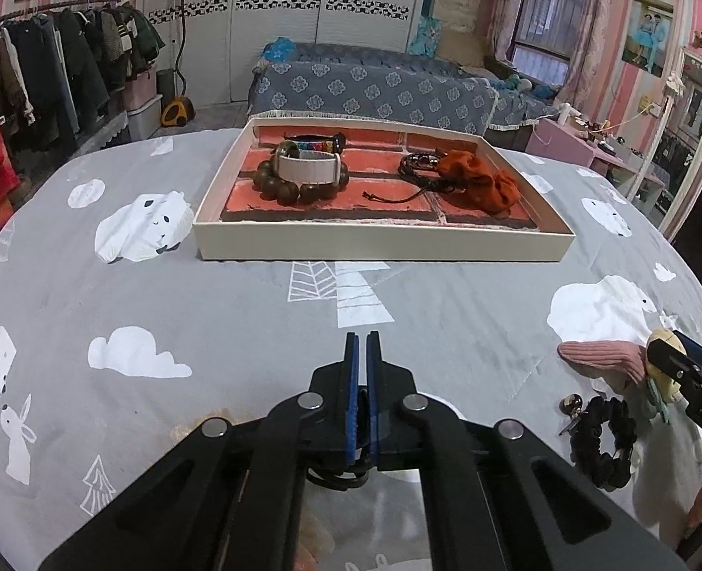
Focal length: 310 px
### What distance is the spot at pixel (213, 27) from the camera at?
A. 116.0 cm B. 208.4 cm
B. 208.4 cm

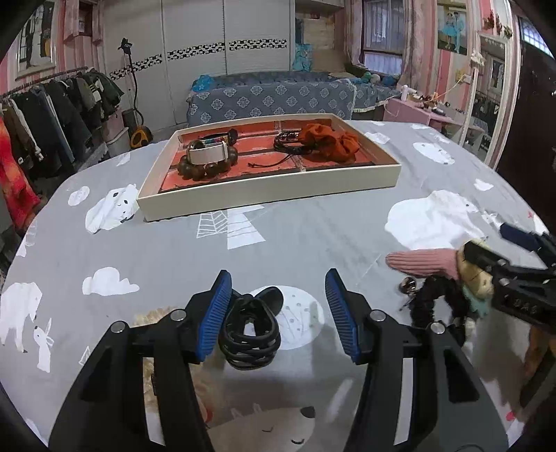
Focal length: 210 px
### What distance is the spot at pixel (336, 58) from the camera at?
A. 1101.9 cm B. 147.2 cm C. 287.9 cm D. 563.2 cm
C. 287.9 cm

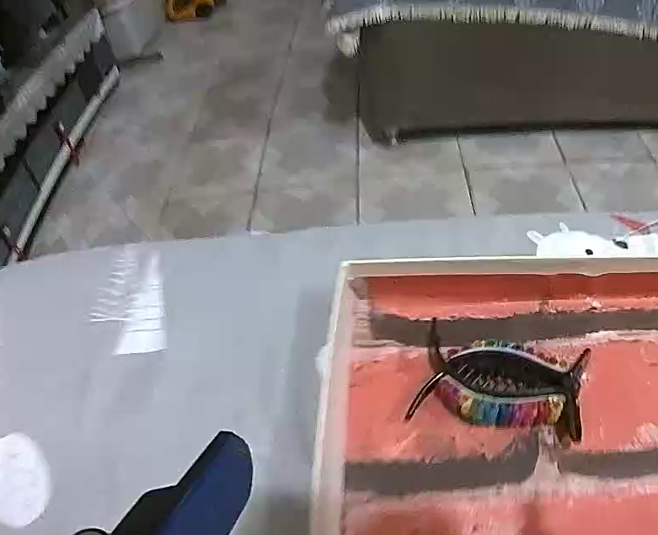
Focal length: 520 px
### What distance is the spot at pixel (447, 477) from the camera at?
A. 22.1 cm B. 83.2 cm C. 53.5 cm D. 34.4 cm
A. 22.1 cm

